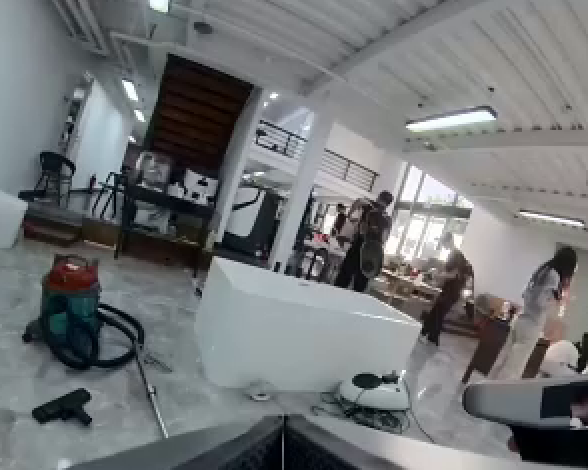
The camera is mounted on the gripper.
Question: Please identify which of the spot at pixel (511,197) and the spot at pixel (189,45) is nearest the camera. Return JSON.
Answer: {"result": "spot at pixel (189,45)"}

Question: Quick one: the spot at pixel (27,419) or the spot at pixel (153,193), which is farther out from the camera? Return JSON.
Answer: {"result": "spot at pixel (153,193)"}

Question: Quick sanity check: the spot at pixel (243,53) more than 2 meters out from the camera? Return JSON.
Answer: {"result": true}

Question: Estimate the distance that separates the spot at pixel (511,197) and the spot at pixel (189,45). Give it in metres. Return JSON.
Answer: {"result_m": 5.59}

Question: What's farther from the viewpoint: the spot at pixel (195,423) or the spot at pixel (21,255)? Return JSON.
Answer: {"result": "spot at pixel (21,255)"}

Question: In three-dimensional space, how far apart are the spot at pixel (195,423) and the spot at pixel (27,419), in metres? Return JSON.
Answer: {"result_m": 0.69}

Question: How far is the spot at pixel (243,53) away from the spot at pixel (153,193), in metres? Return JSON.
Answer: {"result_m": 2.17}

